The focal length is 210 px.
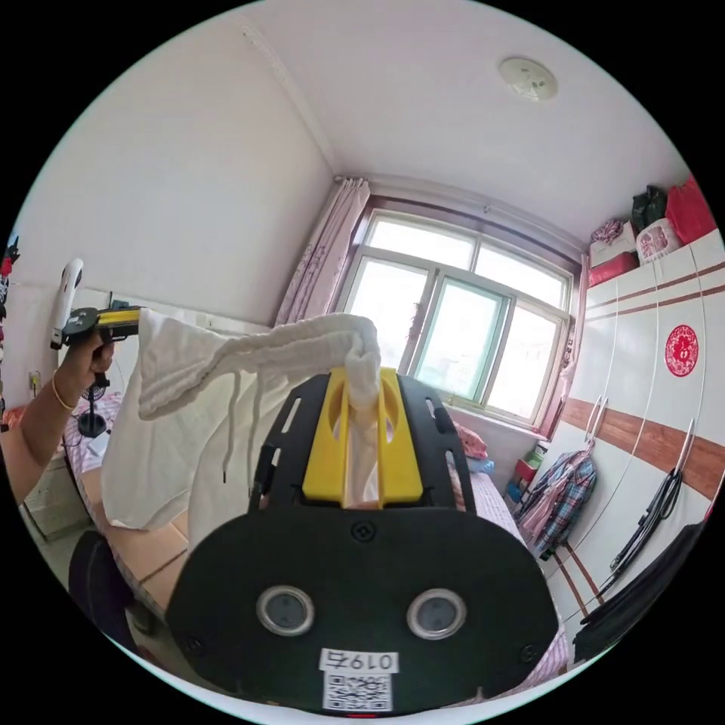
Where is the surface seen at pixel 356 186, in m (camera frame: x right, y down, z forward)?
(-0.081, -3.040, 2.793)

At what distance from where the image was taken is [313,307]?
294.8 centimetres

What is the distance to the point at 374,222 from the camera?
331.6 centimetres

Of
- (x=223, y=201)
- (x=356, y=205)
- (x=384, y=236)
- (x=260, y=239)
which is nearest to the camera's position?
(x=223, y=201)

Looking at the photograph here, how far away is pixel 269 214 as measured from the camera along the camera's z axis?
2.185 metres

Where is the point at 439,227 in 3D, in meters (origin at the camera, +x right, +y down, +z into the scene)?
(1.370, -2.443, 3.088)

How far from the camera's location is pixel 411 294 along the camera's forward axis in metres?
3.185

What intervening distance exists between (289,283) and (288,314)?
56.3cm

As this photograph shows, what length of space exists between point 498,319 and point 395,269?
1.843 metres

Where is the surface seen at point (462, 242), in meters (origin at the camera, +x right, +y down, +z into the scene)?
(1.720, -2.128, 3.012)

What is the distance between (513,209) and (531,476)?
13.056 feet

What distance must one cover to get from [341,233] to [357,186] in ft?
3.224

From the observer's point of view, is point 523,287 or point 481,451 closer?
point 481,451

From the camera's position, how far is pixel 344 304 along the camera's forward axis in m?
3.402

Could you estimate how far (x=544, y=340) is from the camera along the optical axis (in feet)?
9.240

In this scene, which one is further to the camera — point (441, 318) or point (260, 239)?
point (441, 318)

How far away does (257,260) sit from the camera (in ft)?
7.814

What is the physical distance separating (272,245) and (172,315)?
1.617 m

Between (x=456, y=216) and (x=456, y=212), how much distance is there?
7.1 cm

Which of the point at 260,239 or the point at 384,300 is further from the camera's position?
the point at 384,300

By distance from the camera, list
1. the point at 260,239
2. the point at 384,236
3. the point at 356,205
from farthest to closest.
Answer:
the point at 384,236 > the point at 356,205 > the point at 260,239

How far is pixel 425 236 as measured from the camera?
3145mm

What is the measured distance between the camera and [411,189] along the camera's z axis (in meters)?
2.775
